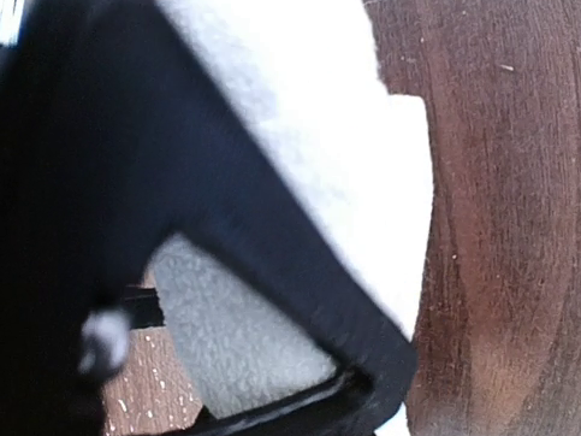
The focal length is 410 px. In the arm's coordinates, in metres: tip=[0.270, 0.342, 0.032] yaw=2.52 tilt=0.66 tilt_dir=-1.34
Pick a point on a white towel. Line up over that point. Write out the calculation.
White towel: at (282, 35)
Going straight down, the gripper lands at: (323, 366)
Offset right in the image ≈ 0.020 m, ignoring height (the point only appears left of the landing spot because of the viewpoint)
Offset up in the image ≈ 0.076 m
Image right, in the arm's axes = (cos(yaw), sin(yaw)) = (cos(2.52), sin(2.52)) = (-0.813, 0.582)
Image up, in the arm's axes = (-sin(yaw), cos(yaw)) = (-0.582, -0.813)
Move = offset right × image right + offset up × image up = 0.020 × (-0.813, 0.582) + 0.076 × (-0.582, -0.813) = (-0.060, -0.050) m
Goal = tip + move = (0.270, 0.342) + (-0.060, -0.050) = (0.210, 0.292) m
Length of the move = √((-0.060)² + (-0.050)²) = 0.078 m
Lined up to begin with (within 0.02 m)? 0.078 ≥ 0.02, so no
